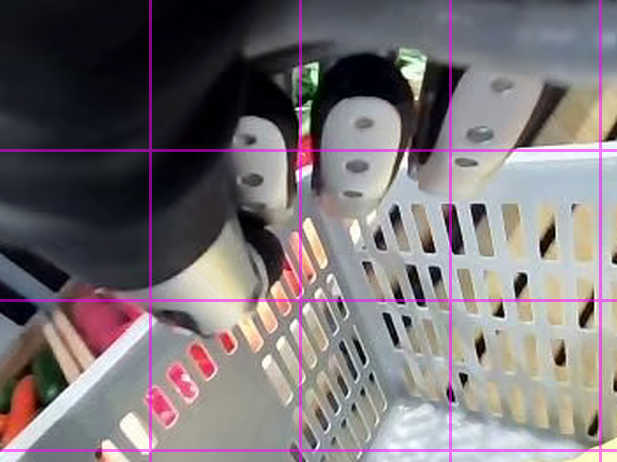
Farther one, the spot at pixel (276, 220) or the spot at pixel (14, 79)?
spot at pixel (276, 220)
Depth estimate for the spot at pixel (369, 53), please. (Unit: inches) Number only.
3.6
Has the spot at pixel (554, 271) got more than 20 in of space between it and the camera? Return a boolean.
False
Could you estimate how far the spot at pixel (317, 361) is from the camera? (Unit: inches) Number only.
12.9
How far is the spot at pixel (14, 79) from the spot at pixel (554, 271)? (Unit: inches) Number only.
10.8
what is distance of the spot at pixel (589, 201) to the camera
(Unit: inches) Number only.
10.0
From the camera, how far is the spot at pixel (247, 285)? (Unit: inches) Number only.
4.1
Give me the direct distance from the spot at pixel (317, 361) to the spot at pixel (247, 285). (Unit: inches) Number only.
9.2
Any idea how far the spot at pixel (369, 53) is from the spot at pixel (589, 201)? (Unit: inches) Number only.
7.9
